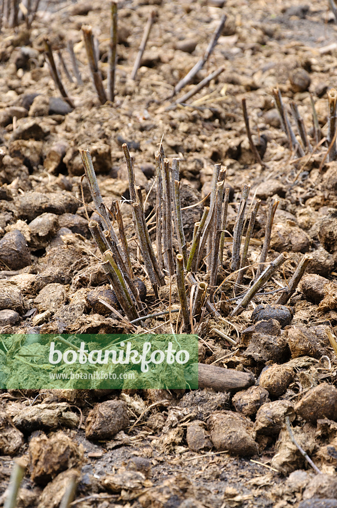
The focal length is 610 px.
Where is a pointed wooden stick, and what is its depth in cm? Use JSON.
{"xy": [203, 58], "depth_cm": 121.7}
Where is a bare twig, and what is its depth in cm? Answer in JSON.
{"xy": [247, 245], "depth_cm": 76.7}
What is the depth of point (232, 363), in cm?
68.9
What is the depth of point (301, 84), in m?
1.26
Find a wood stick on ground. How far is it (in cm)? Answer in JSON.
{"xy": [168, 215], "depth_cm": 74.0}
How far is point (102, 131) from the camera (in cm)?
107.8
